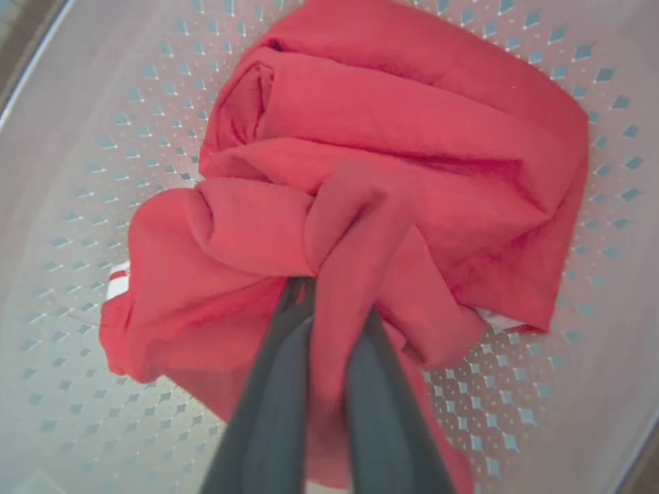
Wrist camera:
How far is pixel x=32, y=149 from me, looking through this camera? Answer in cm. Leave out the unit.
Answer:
13.3
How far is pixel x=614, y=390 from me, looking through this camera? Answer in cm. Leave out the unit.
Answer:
10.2
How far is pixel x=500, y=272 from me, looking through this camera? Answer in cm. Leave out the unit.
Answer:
14.4
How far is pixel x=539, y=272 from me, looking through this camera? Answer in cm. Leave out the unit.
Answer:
13.7
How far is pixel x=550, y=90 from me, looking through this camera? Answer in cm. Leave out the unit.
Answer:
14.0
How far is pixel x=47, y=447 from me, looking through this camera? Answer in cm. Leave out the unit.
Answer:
15.2
